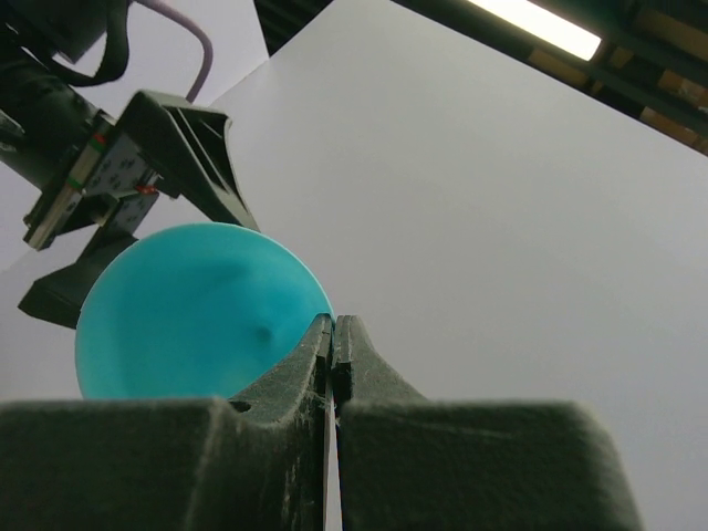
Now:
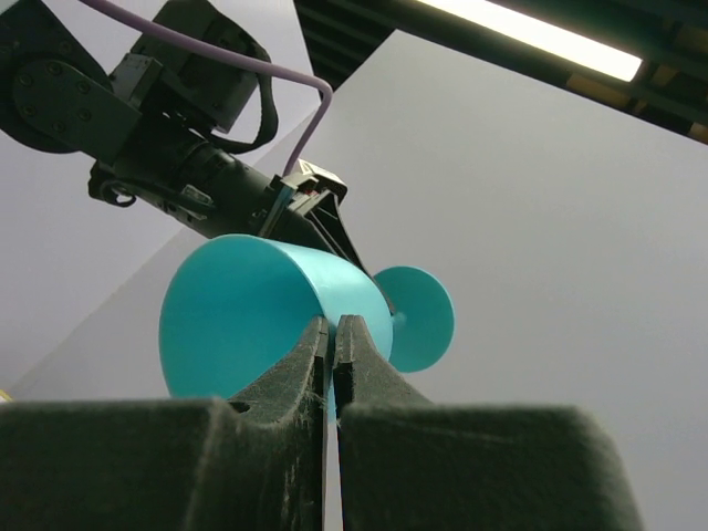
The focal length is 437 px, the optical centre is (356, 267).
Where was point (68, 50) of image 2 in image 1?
moved
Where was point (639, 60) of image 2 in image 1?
[599, 39]
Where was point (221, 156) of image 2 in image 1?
moved
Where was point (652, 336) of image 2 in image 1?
[579, 312]
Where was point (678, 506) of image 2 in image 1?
hidden
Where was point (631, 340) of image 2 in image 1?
[559, 314]
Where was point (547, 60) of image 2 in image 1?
[510, 32]
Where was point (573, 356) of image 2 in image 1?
[503, 329]
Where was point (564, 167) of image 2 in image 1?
[509, 140]
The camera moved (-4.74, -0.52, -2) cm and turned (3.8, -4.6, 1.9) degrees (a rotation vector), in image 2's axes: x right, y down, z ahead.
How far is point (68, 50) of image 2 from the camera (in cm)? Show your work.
Match in image 1: it moved, so can't triangulate
Estimated depth ~ 21.8 cm
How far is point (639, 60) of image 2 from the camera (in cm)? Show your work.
Match in image 1: (599, 39)
Lens distortion: small
Without the rotation = (599, 39) rotated by (-3.8, 4.6, -1.9) degrees = (631, 56)
Disparity in x = 631 - 639 = -8 px, too small to triangulate
Estimated depth ~ 147.9 cm
